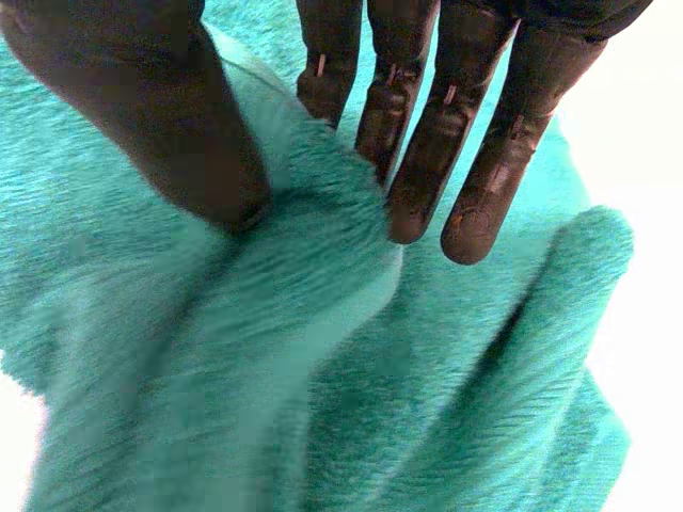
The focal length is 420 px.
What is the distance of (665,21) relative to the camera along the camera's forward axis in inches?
18.71

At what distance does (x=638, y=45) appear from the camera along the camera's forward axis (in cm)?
49.2

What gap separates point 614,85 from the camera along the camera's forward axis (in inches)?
16.63

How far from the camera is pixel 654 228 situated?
1.071 ft

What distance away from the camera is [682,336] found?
270mm

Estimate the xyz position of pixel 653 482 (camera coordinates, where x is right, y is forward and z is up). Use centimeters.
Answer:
(15.6, 20.5, -11.3)

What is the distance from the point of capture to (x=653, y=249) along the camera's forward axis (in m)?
0.309

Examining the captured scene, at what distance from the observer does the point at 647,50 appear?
487 mm

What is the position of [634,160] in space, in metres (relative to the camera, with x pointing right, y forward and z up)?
(0.263, 0.369, 0.082)

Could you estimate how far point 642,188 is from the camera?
352mm

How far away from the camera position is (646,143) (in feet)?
1.301

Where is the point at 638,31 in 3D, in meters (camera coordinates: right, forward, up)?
(0.357, 0.494, 0.262)
